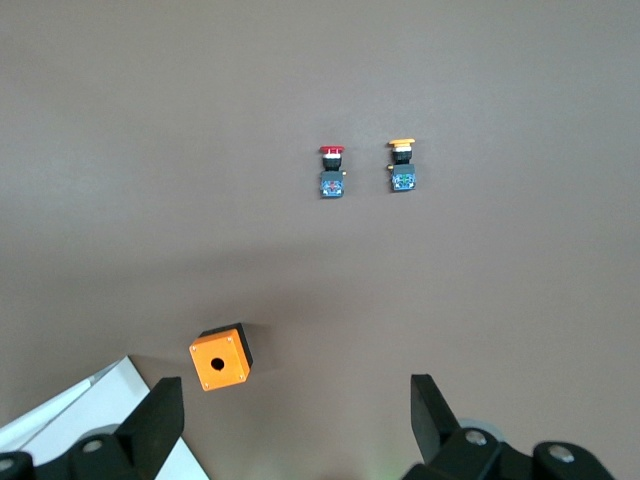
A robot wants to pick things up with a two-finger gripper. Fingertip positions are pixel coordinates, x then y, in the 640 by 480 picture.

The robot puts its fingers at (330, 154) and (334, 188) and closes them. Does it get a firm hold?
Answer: No

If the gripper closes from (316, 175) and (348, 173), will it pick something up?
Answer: Yes

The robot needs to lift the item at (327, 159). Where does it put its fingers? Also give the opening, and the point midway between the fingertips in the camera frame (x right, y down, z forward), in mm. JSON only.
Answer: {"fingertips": [[315, 171], [349, 171]], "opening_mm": 53, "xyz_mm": [16, -110, 609]}

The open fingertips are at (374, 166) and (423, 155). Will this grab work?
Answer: Yes

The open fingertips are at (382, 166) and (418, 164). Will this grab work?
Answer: Yes

